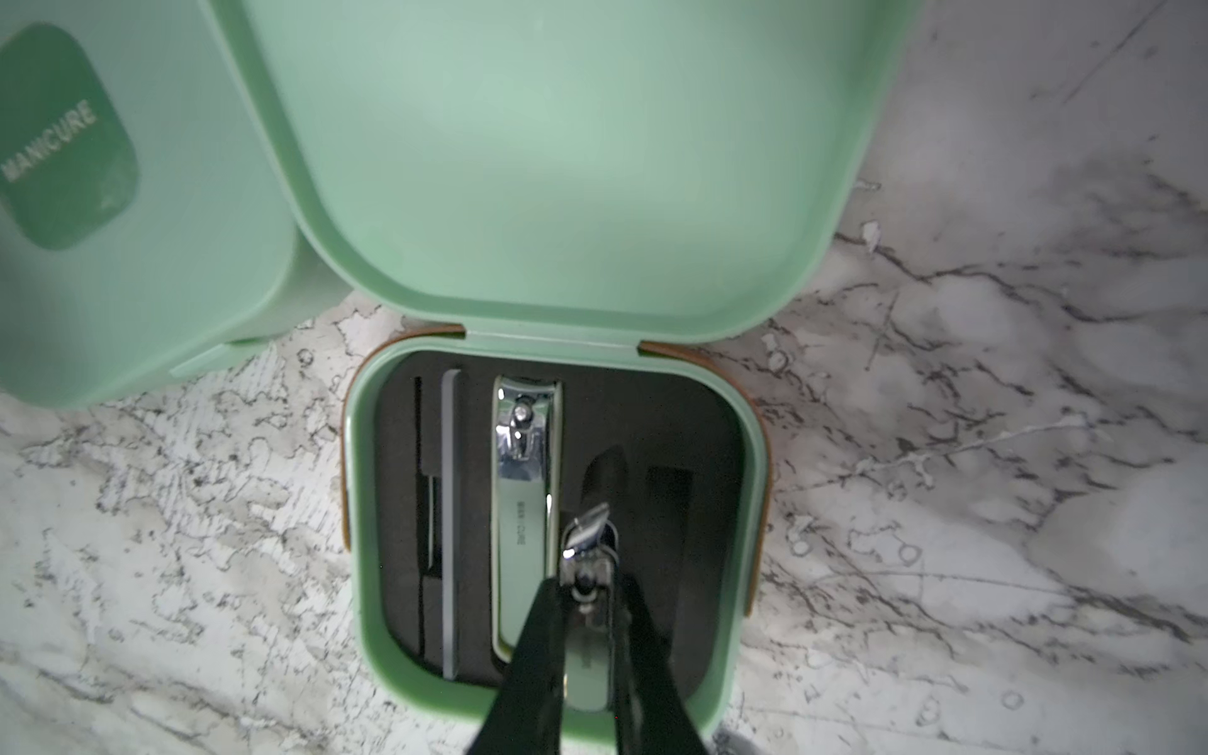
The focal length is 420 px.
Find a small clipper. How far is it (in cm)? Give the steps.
Location: (526, 413)
Edges: (491, 518), (556, 519)
Span in the image = sqrt((556 - 491)^2 + (519 - 518)^2) = 65 px
Real span ≈ 1.8 cm
Distance = focal length * real span / span in the image = 420 * 1.8 / 65 = 11.6 cm
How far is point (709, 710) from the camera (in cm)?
11.7
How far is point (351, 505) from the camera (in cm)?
11.6
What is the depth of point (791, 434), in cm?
11.8
